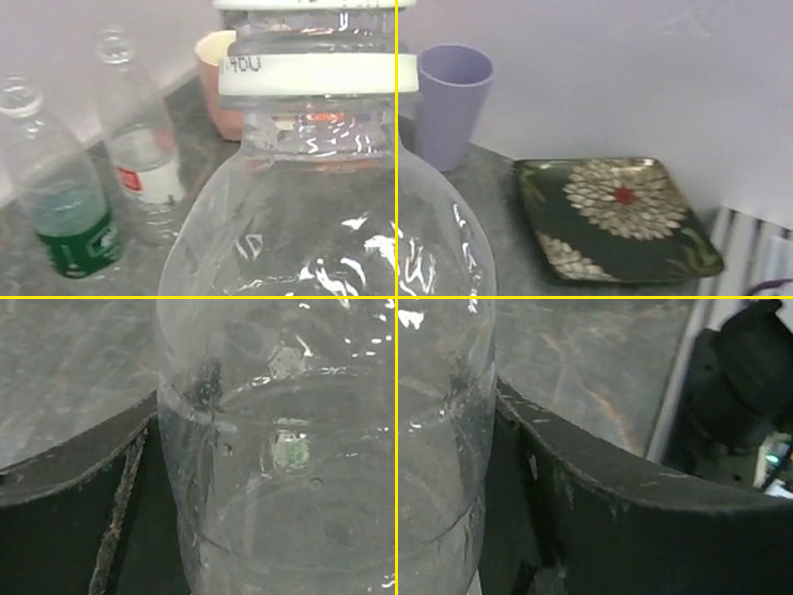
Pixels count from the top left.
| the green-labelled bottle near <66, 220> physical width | 6.2 centimetres |
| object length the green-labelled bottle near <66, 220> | 17.4 centimetres |
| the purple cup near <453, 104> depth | 62.3 centimetres |
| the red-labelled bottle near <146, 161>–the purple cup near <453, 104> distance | 32.8 centimetres |
